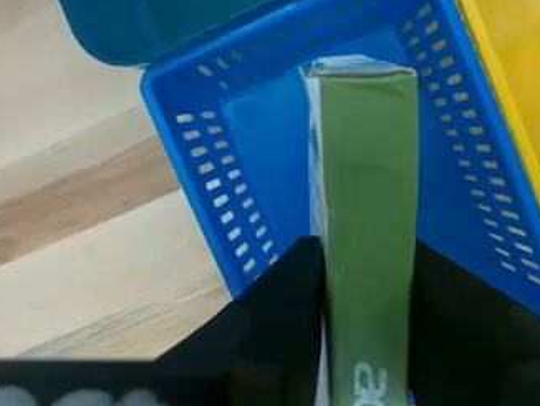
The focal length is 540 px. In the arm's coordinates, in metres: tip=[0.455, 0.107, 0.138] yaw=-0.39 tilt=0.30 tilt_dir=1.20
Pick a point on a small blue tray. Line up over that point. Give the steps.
Small blue tray: at (214, 138)
Where the gripper would land: (363, 261)
Offset right in the picture ≈ -0.055 m
Offset up in the picture ≈ 0.025 m
Picture right, in the arm's axes = (cos(yaw), sin(yaw)) = (cos(-0.39), sin(-0.39)) = (0.925, -0.380)
Picture up, in the arm's axes = (-sin(yaw), cos(yaw)) = (0.380, 0.925)
Move = offset right · picture right + offset up · picture up = -0.055 · (0.925, -0.380) + 0.025 · (0.380, 0.925) = (-0.041, 0.044) m
Target = tip + move = (0.455, 0.107) + (-0.041, 0.044) = (0.414, 0.151) m
Length of the move = √((-0.041)² + 0.044²) = 0.060 m
Lined up to begin with (within 0.02 m)? 0.060 ≥ 0.02, so no
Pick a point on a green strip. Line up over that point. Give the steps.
Green strip: at (363, 198)
Where the gripper would land: (363, 261)
Offset right in the picture ≈ -0.002 m
Offset up in the picture ≈ 0.015 m
Picture right, in the arm's axes = (cos(yaw), sin(yaw)) = (cos(-0.39), sin(-0.39)) = (0.925, -0.380)
Picture up, in the arm's axes = (-sin(yaw), cos(yaw)) = (0.380, 0.925)
Move = offset right · picture right + offset up · picture up = -0.002 · (0.925, -0.380) + 0.015 · (0.380, 0.925) = (0.004, 0.015) m
Target = tip + move = (0.455, 0.107) + (0.004, 0.015) = (0.459, 0.122) m
Length of the move = √(0.004² + 0.015²) = 0.016 m
Lined up to begin with (within 0.02 m)? 0.016 < 0.02, so yes
